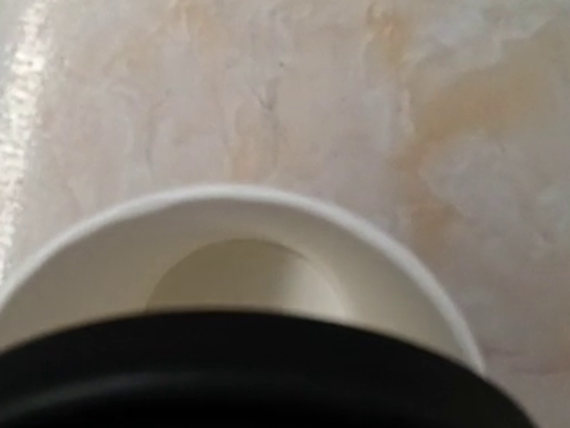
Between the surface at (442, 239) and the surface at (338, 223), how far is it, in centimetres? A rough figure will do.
roughly 3 centimetres
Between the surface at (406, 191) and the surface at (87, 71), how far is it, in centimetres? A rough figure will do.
roughly 10 centimetres
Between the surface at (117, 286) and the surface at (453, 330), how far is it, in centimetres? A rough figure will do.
roughly 10 centimetres
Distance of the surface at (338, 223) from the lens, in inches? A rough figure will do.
roughly 9 inches
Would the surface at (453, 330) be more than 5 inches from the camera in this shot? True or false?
true
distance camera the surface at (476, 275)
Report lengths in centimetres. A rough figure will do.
roughly 23 centimetres
